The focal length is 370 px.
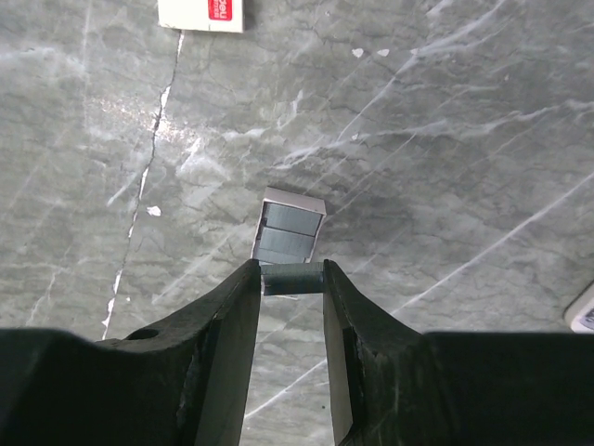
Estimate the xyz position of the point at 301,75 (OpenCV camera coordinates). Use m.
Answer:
(-0.001, -0.062, 0.156)

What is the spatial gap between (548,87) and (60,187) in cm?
23.2

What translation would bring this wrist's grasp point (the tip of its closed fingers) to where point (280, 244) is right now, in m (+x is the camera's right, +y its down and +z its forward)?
(-0.006, -0.007, 0.033)

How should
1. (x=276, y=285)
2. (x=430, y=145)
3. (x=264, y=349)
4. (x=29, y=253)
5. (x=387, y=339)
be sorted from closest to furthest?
(x=387, y=339) → (x=276, y=285) → (x=430, y=145) → (x=29, y=253) → (x=264, y=349)

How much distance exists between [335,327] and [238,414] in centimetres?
4.1

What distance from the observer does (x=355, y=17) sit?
0.479 feet

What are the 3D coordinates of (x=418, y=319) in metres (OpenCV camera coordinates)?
(0.069, 0.059, 0.221)

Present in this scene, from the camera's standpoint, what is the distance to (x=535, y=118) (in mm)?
166

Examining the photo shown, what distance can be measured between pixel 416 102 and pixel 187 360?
0.473 ft

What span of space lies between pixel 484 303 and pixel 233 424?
0.569ft

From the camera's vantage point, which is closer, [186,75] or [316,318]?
[186,75]

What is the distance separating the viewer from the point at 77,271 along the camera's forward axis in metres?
0.199

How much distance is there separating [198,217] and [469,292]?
158 millimetres

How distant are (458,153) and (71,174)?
7.29 inches

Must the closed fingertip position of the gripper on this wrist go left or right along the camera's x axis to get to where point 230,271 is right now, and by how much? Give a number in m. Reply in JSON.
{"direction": "left", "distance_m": 0.035}

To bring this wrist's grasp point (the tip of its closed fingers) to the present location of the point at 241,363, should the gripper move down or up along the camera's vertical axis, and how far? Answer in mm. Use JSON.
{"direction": "down", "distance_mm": 24}

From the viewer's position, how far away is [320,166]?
6.88 inches

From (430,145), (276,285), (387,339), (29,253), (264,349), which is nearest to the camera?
(387,339)

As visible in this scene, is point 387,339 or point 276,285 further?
point 276,285

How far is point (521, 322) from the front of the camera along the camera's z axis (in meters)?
0.225

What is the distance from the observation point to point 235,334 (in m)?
0.098

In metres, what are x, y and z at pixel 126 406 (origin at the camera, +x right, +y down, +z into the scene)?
(-0.023, 0.024, 0.048)

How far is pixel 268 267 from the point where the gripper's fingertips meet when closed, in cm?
0.9

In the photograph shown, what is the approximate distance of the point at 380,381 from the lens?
4.9 centimetres

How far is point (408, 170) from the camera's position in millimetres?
177

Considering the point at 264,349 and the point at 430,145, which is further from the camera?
the point at 264,349

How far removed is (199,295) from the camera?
20.9cm
